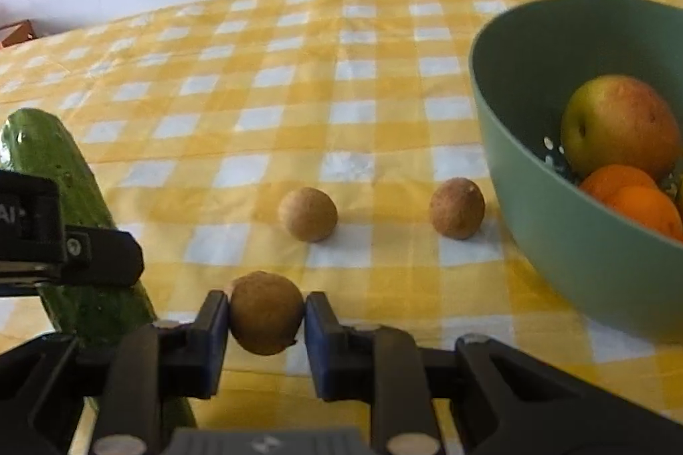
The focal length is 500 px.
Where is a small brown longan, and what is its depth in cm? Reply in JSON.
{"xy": [459, 207], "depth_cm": 21.1}
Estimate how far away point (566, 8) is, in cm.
22.2
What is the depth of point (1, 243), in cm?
8.6
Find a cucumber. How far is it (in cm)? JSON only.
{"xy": [35, 143], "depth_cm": 15.9}
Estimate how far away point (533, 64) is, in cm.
22.7
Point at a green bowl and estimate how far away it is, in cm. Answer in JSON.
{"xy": [633, 279], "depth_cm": 12.2}
